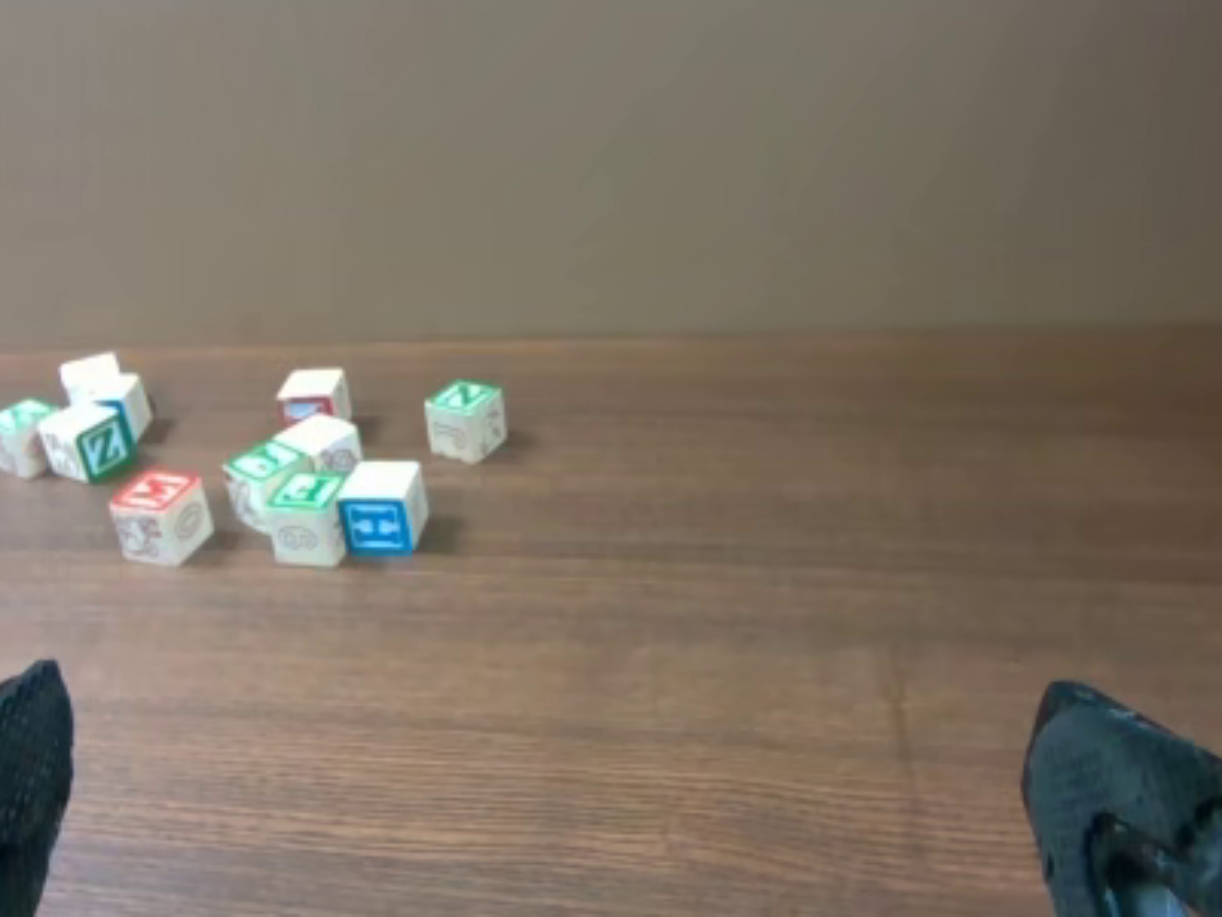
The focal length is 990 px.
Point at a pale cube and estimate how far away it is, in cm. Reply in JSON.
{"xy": [163, 515], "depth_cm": 43.5}
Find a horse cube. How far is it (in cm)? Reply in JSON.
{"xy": [468, 408], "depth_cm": 49.8}
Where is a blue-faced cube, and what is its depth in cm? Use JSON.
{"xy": [386, 505], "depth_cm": 42.9}
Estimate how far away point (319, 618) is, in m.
0.404
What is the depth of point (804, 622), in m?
0.381
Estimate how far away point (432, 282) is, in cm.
63.8
